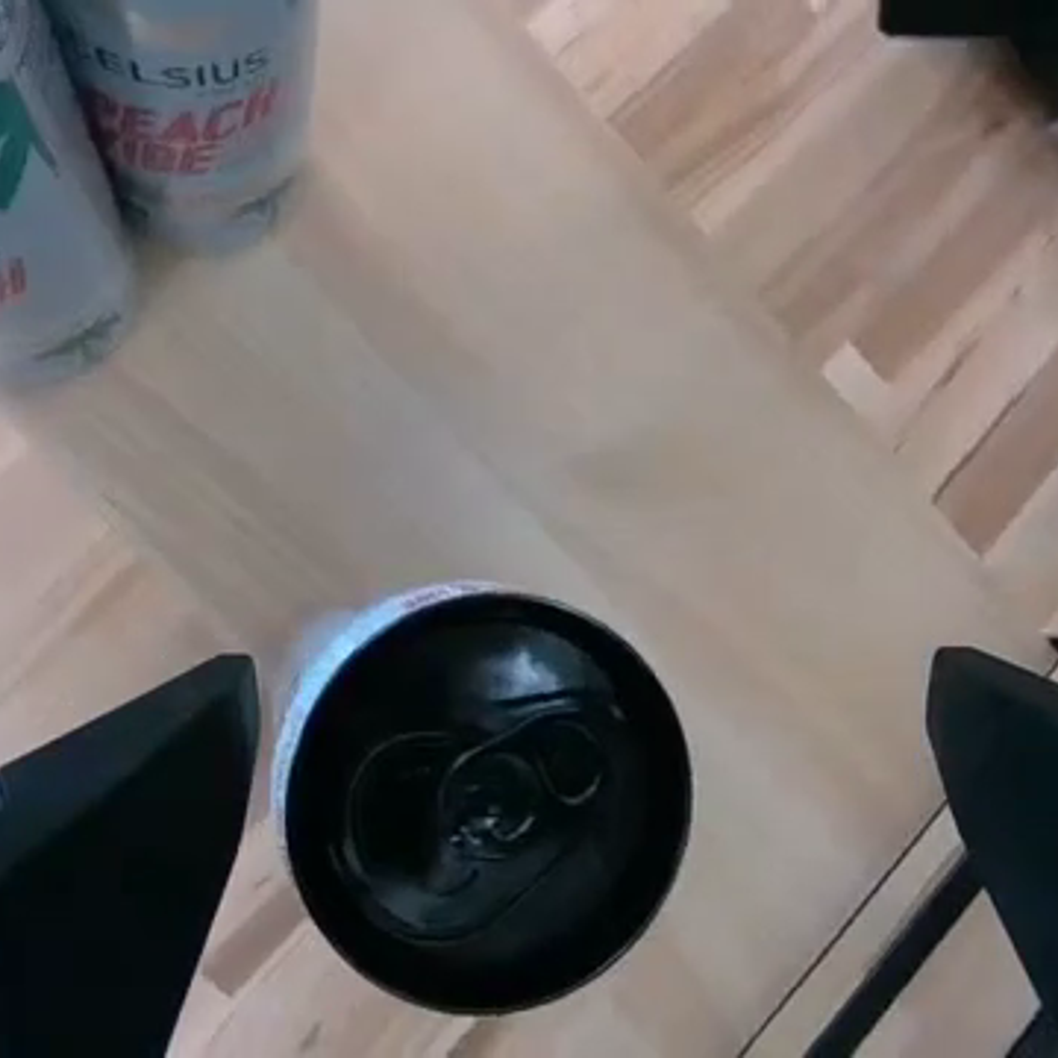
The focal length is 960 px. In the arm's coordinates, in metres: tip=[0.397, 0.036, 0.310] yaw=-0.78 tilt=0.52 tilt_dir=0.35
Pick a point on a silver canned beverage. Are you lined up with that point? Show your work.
Silver canned beverage: pixel (483, 800)
Going straight down, the gripper lands at: (546, 695)
Gap right in the image ≈ -0.008 m
Gap up in the image ≈ -0.013 m
Image right, in the arm's axes = (cos(yaw), sin(yaw)) = (cos(-0.78), sin(-0.78)) = (0.711, -0.703)
Image up, in the arm's axes = (-sin(yaw), cos(yaw)) = (0.703, 0.711)
Move = gap right × image right + gap up × image up = -0.008 × (0.711, -0.703) + (-0.013) × (0.703, 0.711) = (-0.015, -0.004) m
New position = tip + move = (0.397, 0.036) + (-0.015, -0.004) = (0.382, 0.032) m
Length of the move = √((-0.015)² + (-0.004)²) = 0.016 m
Lined up (within 0.02 m)? 0.016 < 0.02, so yes
